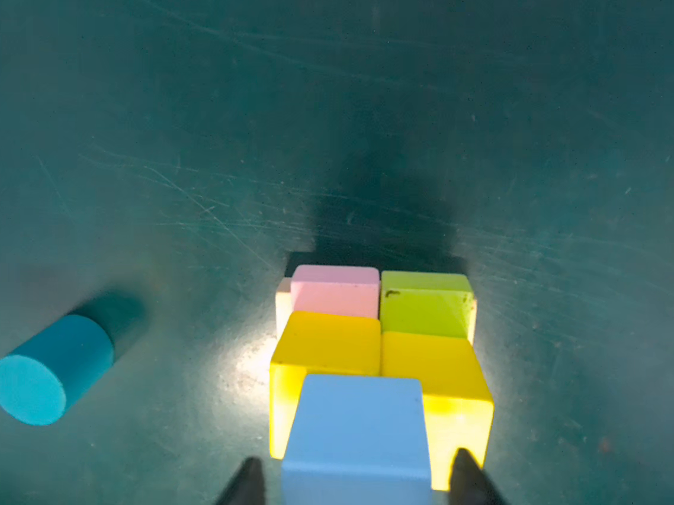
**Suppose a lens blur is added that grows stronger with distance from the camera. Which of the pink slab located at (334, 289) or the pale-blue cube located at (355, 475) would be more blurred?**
the pink slab

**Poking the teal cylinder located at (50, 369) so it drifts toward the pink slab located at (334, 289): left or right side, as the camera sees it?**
left

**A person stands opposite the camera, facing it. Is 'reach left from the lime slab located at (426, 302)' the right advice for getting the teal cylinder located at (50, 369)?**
no

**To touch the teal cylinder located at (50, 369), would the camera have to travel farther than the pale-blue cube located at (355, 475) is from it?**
yes

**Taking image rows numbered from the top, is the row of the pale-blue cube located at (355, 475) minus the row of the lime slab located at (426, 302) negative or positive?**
positive

